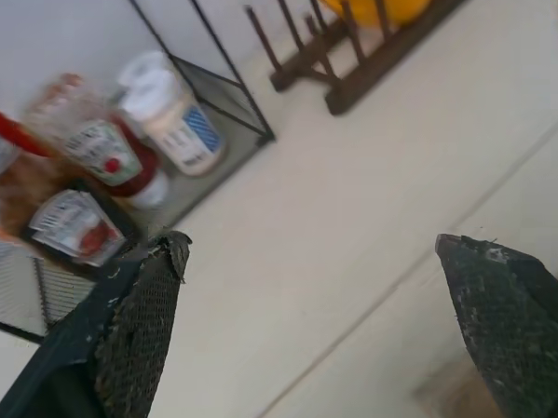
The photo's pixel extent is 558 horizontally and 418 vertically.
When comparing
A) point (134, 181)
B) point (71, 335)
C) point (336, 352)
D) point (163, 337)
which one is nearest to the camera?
point (71, 335)

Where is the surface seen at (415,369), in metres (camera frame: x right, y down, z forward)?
(0.078, 0.092, 0.206)

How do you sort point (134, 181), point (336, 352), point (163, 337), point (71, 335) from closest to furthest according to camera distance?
point (71, 335) → point (163, 337) → point (336, 352) → point (134, 181)

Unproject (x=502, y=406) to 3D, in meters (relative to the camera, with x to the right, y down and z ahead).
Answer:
(0.046, 0.041, 0.074)

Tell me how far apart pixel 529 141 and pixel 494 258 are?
222mm

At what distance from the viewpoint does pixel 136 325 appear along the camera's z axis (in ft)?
0.23

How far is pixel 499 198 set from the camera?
0.24m

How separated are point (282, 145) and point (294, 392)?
0.749 feet

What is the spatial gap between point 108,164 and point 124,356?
0.33 m

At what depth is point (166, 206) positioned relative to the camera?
394mm

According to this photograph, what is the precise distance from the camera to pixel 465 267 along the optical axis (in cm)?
8.7

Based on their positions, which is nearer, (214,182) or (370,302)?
(370,302)

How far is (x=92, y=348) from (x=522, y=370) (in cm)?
7.6

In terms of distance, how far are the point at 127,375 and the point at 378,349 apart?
185mm

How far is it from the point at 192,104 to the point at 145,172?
0.281 ft

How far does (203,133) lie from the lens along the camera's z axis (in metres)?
0.39

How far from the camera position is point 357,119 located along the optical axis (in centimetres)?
34.4

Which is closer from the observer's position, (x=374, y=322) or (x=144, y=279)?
(x=144, y=279)

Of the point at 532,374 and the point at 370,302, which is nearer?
the point at 532,374

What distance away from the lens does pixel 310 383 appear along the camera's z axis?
0.22 metres

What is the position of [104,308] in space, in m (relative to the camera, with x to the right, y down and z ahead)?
(-0.031, 0.018, 0.065)

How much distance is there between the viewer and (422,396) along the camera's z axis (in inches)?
7.76

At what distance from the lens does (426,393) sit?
197 millimetres
